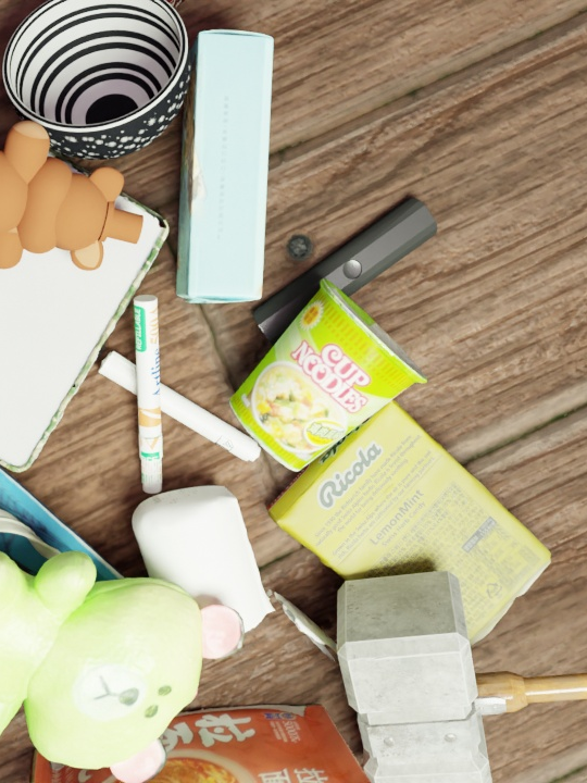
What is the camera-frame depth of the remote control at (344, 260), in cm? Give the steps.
Edge pixels: (261, 331), (429, 210)
Actual size parallel to the image plane ≈ 14.9 cm
Size in pixels = √((429 − 261)² + (331 − 210)²) = 207 px
Focal length ≈ 1000 px
Depth = focal length × actual size / size in pixels = 1000 × 14.9 / 207 = 72.0 cm
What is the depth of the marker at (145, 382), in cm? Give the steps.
Edge pixels: (144, 294), (151, 494)
Actual size parallel to the image plane ≈ 14.0 cm
Size in pixels = √((151 − 144)² + (494 − 294)²) = 200 px
Depth = focal length × actual size / size in pixels = 1000 × 14.0 / 200 = 70.0 cm
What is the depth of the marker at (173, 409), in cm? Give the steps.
Edge pixels: (103, 360), (258, 457)
Actual size parallel to the image plane ≈ 13.1 cm
Size in pixels = √((258 − 103)² + (457 − 360)²) = 183 px
Depth = focal length × actual size / size in pixels = 1000 × 13.1 / 183 = 71.6 cm
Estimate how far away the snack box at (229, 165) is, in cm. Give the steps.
Edge pixels: (231, 30), (219, 303)
Actual size parallel to the image plane ≈ 18.4 cm
Size in pixels = √((231 − 219)² + (303 − 30)²) = 273 px
Depth = focal length × actual size / size in pixels = 1000 × 18.4 / 273 = 67.4 cm
